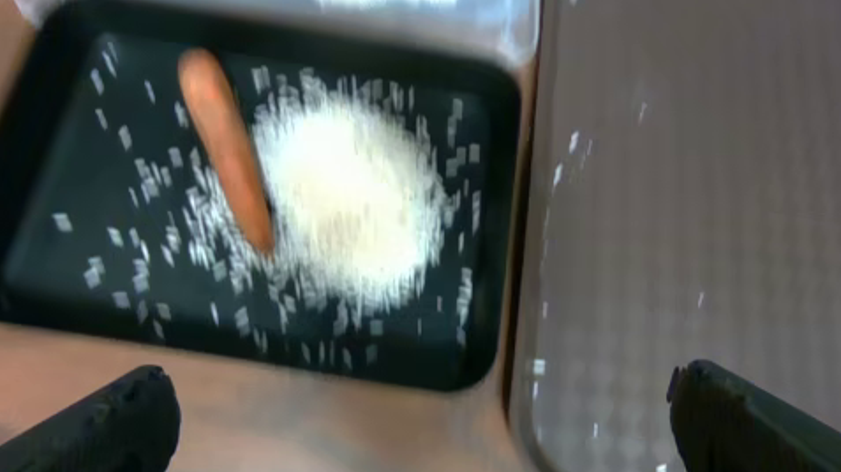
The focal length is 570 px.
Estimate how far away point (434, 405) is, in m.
0.30
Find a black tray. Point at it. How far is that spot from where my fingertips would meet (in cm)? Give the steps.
Where the fingertips would meet: pixel (414, 392), depth ~ 9.5 cm
Black tray: pixel (57, 162), depth ~ 32.1 cm
Forward = object depth - fingertip depth = 32.1 - 9.5 = 22.6 cm
Right of the fingertips ~ -20.4 cm
Down from the fingertips ~ -4.9 cm
Straight-line distance = sqrt(forward**2 + right**2 + down**2) = sqrt(22.6**2 + (-20.4)**2 + (-4.9)**2) = 30.8 cm
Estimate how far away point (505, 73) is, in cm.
33.0
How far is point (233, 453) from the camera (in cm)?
28.4
